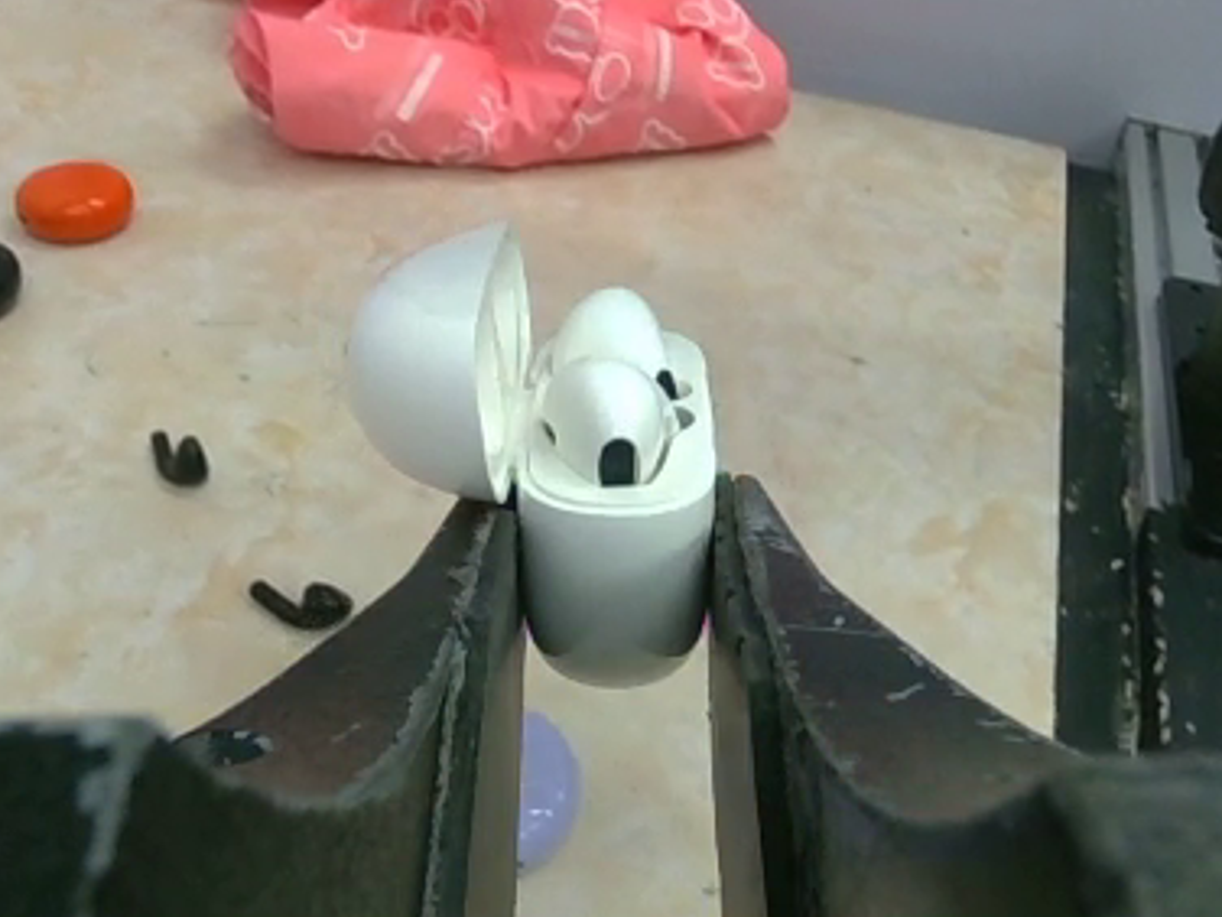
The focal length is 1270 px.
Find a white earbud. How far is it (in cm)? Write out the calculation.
Position in the image: (609, 421)
Edge pixels: (547, 391), (664, 450)
Span in pixels = sqrt((664 - 547)^2 + (450 - 391)^2) = 131 px
Actual span: about 1.3 cm
Distance = focal length * actual span / span in pixels = 1270 * 1.3 / 131 = 12.6 cm
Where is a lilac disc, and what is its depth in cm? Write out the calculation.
Position in the image: (550, 788)
Edge pixels: (546, 861), (553, 724)
Span in pixels = sqrt((553 - 546)^2 + (861 - 724)^2) = 137 px
Actual span: about 3.4 cm
Distance = focal length * actual span / span in pixels = 1270 * 3.4 / 137 = 31.5 cm
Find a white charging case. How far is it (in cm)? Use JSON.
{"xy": [443, 365], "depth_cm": 12.2}
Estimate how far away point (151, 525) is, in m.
0.414
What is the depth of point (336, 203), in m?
0.603
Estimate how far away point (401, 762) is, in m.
0.070
